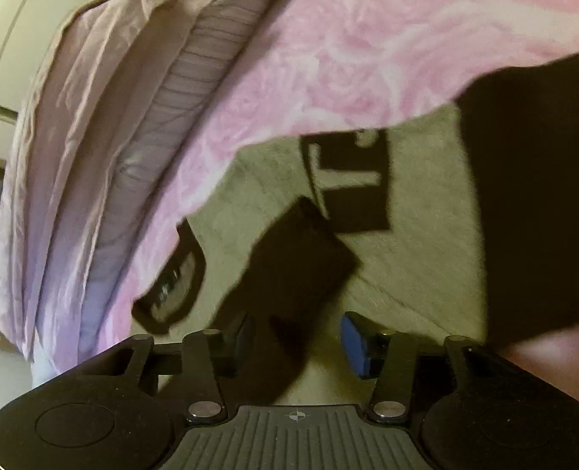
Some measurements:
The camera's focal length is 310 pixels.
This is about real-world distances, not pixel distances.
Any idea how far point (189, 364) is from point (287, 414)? Between point (189, 364) and point (287, 414), the distance is 3.3 centimeters.
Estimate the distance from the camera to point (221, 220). Seen from the camera, point (221, 220) lies at a depth of 25.1 centimeters.
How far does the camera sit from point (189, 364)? In this image, the depth of point (189, 364) is roughly 7.6 centimeters.
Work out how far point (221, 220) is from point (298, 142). In the real scene, point (221, 220) and point (298, 142) are separated by 10.0 centimeters, point to point.
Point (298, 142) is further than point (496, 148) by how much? Subtracting the depth of point (496, 148) from that of point (298, 142) gives 7.0 centimeters.
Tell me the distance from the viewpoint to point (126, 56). The depth of point (126, 56) is 27.6 centimeters.
